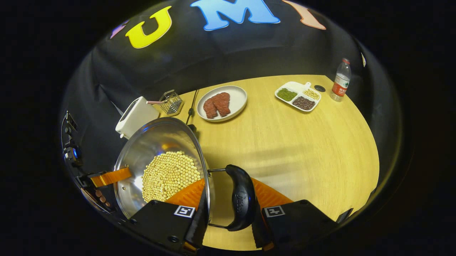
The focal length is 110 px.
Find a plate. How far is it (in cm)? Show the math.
Pixel: (237, 96)
Endpoints: (197, 112), (247, 95)
Span in pixels = sqrt((247 - 197)^2 + (112 - 95)^2) = 53 px
Actual span: about 21.0 cm
Distance = focal length * actual span / span in pixels = 110 * 21.0 / 53 = 43.6 cm
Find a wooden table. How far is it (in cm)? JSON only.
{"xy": [302, 149], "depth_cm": 25.1}
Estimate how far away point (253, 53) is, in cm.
41.1
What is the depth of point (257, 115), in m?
0.369
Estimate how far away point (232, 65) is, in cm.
48.2
